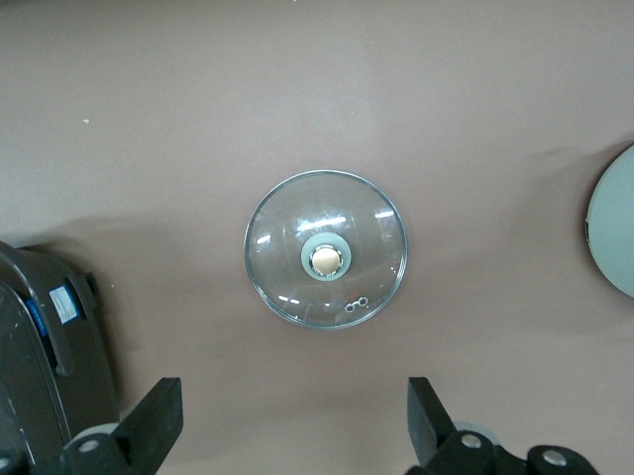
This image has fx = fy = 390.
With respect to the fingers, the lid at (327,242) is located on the right.
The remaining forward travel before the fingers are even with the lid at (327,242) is thirty-six centimetres.
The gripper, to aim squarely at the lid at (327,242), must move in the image up.
